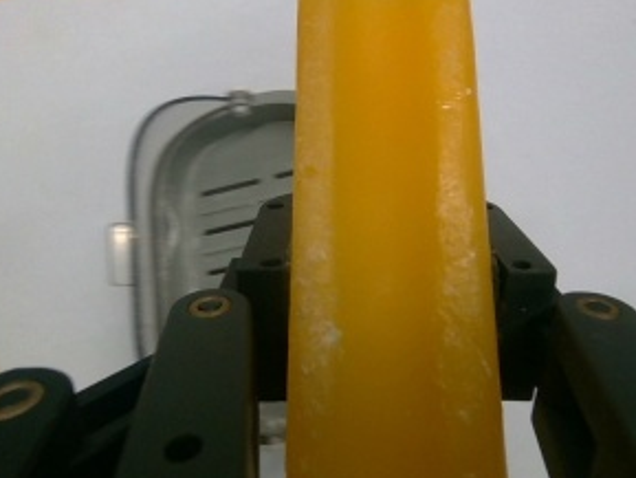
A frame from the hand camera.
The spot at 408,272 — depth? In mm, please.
73

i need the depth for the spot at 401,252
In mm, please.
74

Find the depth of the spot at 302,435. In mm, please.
70

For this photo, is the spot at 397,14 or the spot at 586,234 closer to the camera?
spot at 397,14

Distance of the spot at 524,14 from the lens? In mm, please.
254

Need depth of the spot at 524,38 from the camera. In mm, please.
249

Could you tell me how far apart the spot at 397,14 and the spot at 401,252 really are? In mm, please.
43

